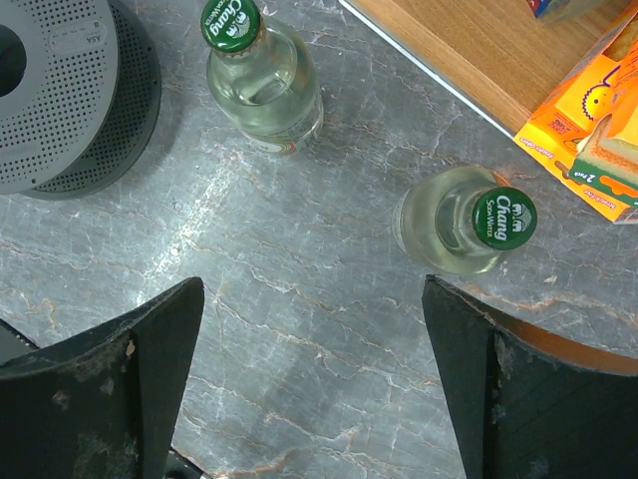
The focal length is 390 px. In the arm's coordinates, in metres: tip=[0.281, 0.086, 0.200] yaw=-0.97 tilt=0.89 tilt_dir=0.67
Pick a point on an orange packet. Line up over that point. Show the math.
Orange packet: pixel (588, 125)
Spot straight below the gripper: (330, 263)
Offset right in the image ≈ 0.182 m
Offset up in the image ≈ 0.097 m
Image right, in the arm's axes = (cos(yaw), sin(yaw)) = (cos(-0.97), sin(-0.97)) = (0.565, -0.825)
Image up, in the arm's axes = (-sin(yaw), cos(yaw)) = (0.825, 0.565)
Move = offset right * image right + offset up * image up = 0.182 * (0.565, -0.825) + 0.097 * (0.825, 0.565) = (0.183, -0.095) m
Target = tip + move = (0.281, 0.086) + (0.183, -0.095) = (0.464, -0.009) m
Length of the move = sqrt(0.183^2 + (-0.095)^2) = 0.206 m
Lined up before moving (within 0.02 m)? 0.206 >= 0.02, so no
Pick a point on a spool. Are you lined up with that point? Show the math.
Spool: pixel (60, 90)
Spot straight below the gripper: (330, 263)
Offset right in the image ≈ -0.194 m
Offset up in the image ≈ 0.131 m
Image right, in the arm's axes = (cos(yaw), sin(yaw)) = (cos(-0.97), sin(-0.97)) = (0.565, -0.825)
Image up, in the arm's axes = (-sin(yaw), cos(yaw)) = (0.825, 0.565)
Move = offset right * image right + offset up * image up = -0.194 * (0.565, -0.825) + 0.131 * (0.825, 0.565) = (-0.002, 0.234) m
Target = tip + move = (0.281, 0.086) + (-0.002, 0.234) = (0.279, 0.320) m
Length of the move = sqrt((-0.002)^2 + 0.234^2) = 0.234 m
Lined up (within 0.02 m)? 0.234 >= 0.02, so no
